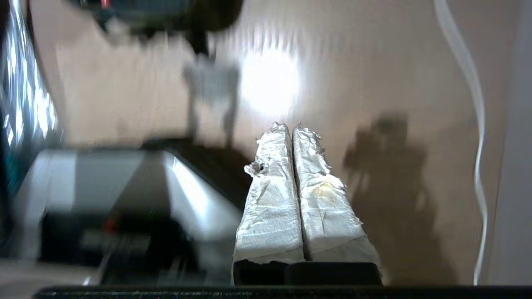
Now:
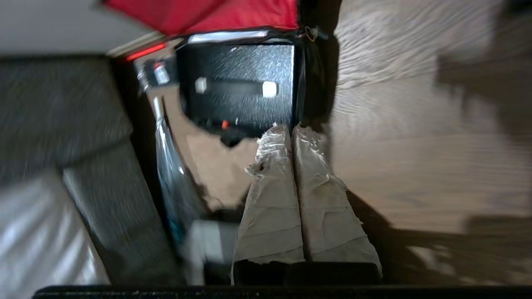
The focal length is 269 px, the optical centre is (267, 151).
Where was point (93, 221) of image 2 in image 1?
out of view
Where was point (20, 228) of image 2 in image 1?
out of view
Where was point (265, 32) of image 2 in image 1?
out of view
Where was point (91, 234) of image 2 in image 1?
out of view
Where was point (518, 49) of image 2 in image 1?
out of view
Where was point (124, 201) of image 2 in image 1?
out of view
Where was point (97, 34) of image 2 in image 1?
out of view
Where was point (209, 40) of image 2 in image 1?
out of view
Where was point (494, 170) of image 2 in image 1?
[381, 91]
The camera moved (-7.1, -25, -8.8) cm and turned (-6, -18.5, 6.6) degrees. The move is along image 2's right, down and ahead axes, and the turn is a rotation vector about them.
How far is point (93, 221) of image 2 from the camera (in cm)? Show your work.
Match in image 1: out of view, so can't triangulate
Depth: about 73.4 cm
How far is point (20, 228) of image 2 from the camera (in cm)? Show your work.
Match in image 1: out of view, so can't triangulate
Depth: about 60.5 cm
